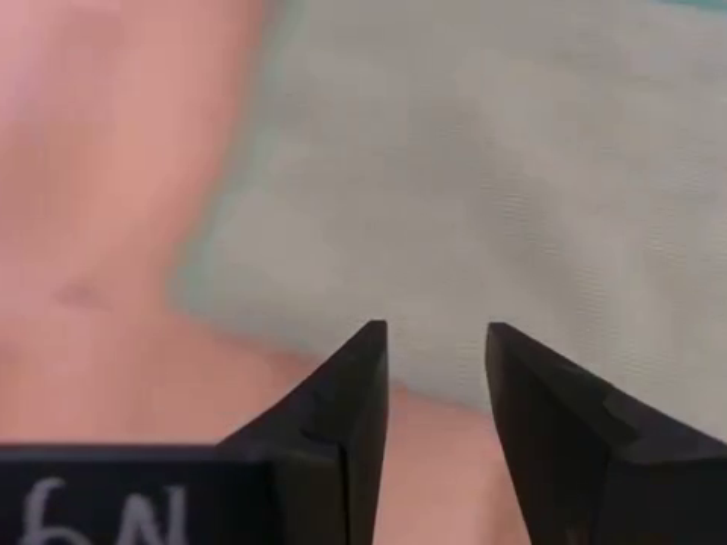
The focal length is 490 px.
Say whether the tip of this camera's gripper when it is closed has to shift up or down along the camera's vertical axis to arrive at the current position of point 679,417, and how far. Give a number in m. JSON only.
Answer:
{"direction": "down", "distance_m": 0.035}

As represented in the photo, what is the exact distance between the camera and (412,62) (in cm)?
20.8

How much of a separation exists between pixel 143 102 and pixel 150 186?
3.9cm

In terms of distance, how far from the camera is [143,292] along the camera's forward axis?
20.4 centimetres

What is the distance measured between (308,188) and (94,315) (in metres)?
0.102

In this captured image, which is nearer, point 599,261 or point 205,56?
point 599,261

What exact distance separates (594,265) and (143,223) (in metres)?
0.184

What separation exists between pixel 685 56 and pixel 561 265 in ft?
0.340

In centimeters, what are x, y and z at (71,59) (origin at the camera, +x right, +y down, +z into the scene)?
(-13.0, -9.5, 22.3)

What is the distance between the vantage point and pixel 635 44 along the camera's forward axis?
20.0 centimetres

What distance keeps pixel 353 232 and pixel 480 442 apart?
95mm

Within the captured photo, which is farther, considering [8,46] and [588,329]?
[8,46]

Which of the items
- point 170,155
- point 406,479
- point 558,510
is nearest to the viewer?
point 558,510

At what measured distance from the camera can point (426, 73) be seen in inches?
8.13

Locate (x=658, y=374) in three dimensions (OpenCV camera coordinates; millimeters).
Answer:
(112, 39, 181)

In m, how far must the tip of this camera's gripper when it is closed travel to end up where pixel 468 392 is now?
0.086

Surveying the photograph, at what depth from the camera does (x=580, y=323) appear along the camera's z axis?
0.186 metres

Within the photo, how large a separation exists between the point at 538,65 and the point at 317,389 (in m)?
0.184

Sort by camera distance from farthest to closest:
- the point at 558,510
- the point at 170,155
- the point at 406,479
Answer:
1. the point at 170,155
2. the point at 406,479
3. the point at 558,510

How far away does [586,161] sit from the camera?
0.195m

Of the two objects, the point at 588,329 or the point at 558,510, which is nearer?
the point at 558,510

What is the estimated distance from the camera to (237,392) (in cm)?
19.5

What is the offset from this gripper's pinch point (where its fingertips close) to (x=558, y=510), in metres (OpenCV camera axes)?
(0.014, 0.016, -0.038)

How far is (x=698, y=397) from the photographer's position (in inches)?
7.01

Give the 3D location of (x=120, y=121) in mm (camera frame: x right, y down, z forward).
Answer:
(-105, -65, 216)

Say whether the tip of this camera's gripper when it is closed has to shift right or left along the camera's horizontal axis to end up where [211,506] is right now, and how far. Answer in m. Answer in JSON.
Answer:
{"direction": "left", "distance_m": 0.026}

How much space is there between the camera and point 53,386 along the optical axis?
202mm
